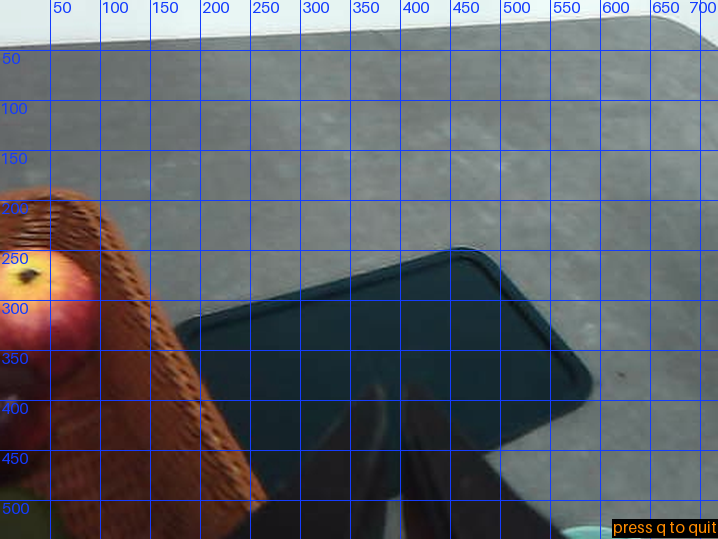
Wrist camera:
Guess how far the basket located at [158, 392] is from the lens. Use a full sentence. The camera sees the basket located at [158, 392] at a depth of 0.398 meters.
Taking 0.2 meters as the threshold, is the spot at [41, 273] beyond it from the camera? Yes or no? yes
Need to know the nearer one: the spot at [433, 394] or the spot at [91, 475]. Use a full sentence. From the camera's viewpoint, the closer of the spot at [433, 394] and the spot at [91, 475] is the spot at [91, 475].
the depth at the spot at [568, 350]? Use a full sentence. Relative to the camera, the spot at [568, 350] sits at a depth of 0.540 meters.
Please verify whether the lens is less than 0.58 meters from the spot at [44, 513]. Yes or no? yes
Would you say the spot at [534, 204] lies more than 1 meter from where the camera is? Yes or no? no
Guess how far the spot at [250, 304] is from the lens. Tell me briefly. The depth of the spot at [250, 304] is 0.508 meters.
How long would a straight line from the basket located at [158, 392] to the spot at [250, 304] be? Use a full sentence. The direct distance between the basket located at [158, 392] and the spot at [250, 304] works out to 0.122 meters.
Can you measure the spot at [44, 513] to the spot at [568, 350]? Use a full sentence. The spot at [568, 350] lies at a distance from the spot at [44, 513] of about 0.359 meters.
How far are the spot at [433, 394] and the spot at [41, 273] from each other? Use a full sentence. From the spot at [433, 394] to the spot at [41, 273] it is 0.248 meters.
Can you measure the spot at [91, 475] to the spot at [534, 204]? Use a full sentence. The segment joining the spot at [91, 475] and the spot at [534, 204] has a length of 0.445 meters.
